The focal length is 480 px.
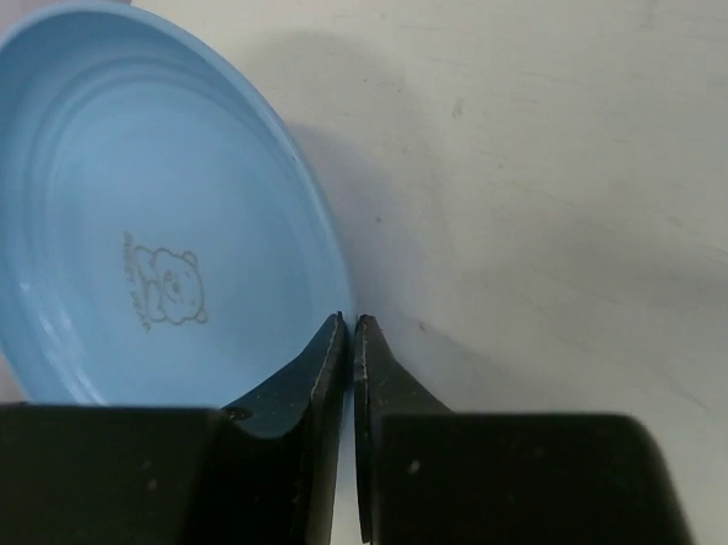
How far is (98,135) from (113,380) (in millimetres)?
112

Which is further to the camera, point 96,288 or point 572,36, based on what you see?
point 96,288

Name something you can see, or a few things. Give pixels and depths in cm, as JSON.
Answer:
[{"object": "light blue plate", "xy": [153, 257], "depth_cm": 20.8}]

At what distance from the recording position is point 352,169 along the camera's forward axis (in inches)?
7.96

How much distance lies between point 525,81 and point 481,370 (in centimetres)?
9.6

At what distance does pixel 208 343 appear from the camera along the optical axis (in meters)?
0.201

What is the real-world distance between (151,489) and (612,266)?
0.442ft

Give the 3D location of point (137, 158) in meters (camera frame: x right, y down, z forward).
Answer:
(-0.093, -0.047, 0.197)

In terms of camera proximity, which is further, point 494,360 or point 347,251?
point 347,251

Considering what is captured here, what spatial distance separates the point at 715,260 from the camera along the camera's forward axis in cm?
11.9

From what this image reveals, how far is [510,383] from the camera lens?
150 millimetres

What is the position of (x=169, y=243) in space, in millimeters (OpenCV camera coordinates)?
(-81, -12, 201)

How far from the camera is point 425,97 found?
181 millimetres

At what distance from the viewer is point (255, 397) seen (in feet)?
0.278

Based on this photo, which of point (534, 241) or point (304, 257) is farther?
point (304, 257)

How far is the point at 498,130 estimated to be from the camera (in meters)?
0.161

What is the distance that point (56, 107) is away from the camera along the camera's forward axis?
0.199m

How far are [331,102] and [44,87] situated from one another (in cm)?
11.5
